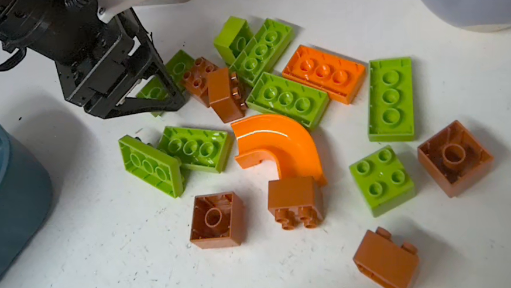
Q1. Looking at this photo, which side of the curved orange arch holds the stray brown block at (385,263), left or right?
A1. Right

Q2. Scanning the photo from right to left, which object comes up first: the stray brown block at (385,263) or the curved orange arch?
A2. The stray brown block

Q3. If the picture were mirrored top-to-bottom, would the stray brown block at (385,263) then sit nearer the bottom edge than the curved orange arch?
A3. No

